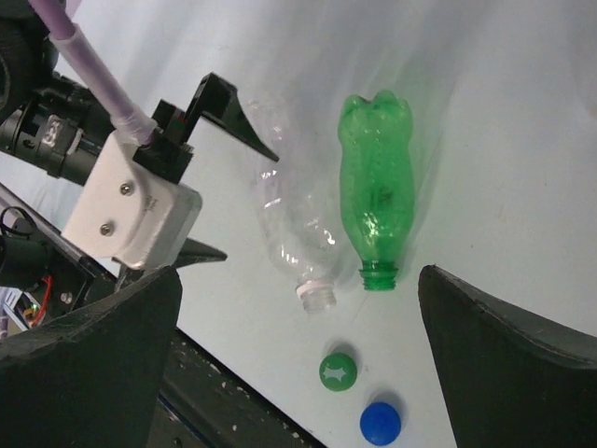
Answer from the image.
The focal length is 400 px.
Is rightward gripper motion going to take it away from the blue cap @ (380, 420)?
1. Yes
2. No
2. No

is the bottle @ (374, 126) down or up from the blue cap @ (380, 420) in the frame
1. up
2. down
1. up

Judging by the photo, are the gripper fingertips left of the bottle @ (374, 126) or right of it?
1. left
2. right
1. left

